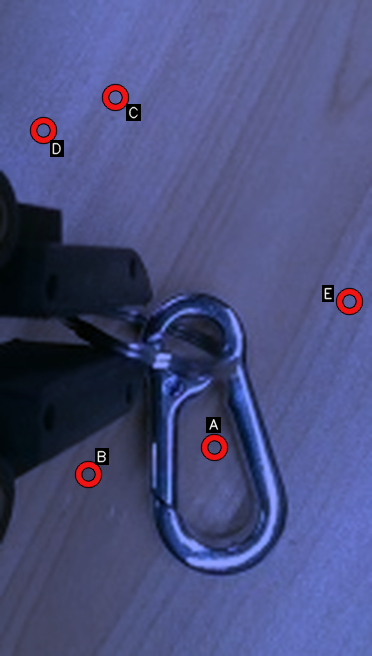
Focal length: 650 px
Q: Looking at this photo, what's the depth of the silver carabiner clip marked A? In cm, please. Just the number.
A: 12.1
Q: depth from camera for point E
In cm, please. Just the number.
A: 12.3
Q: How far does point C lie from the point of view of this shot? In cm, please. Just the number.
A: 12.1
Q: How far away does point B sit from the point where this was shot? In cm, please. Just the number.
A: 12.0
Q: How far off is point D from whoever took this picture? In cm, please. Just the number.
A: 12.0
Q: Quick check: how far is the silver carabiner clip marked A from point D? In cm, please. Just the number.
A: 6.7
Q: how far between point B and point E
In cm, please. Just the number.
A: 5.7
